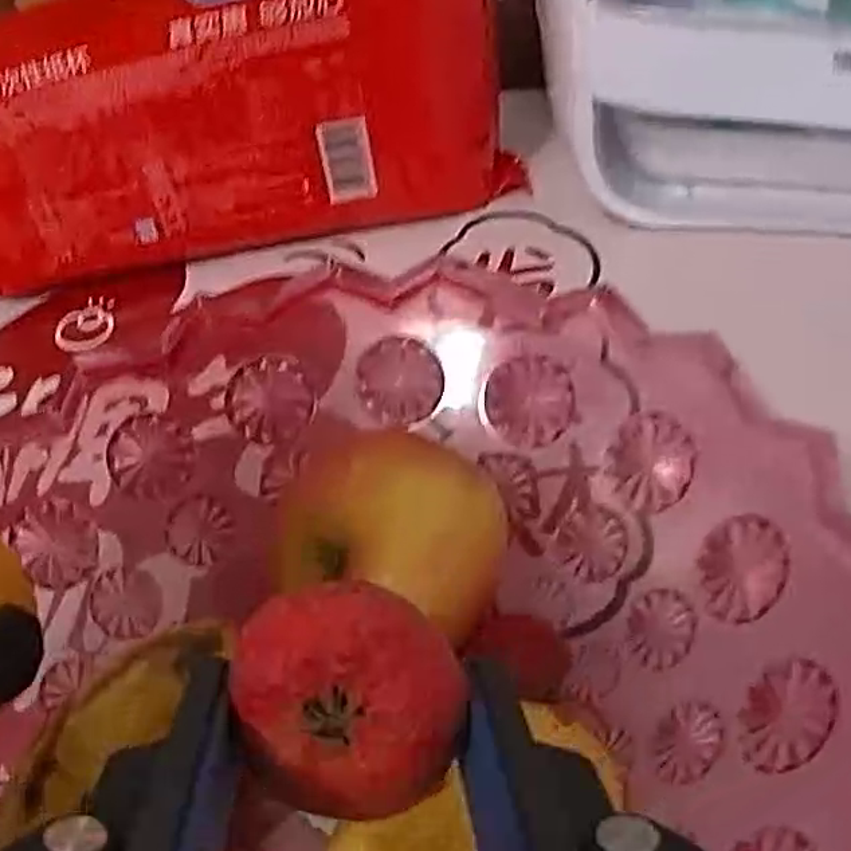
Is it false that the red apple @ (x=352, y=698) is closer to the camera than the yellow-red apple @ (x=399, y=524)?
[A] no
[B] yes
[A] no
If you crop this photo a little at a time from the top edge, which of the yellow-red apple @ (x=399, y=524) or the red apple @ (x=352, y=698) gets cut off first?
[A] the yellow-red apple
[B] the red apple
[A] the yellow-red apple
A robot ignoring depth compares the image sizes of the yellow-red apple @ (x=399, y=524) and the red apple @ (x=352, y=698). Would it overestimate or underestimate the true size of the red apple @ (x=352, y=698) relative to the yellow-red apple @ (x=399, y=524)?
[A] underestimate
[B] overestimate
[B] overestimate
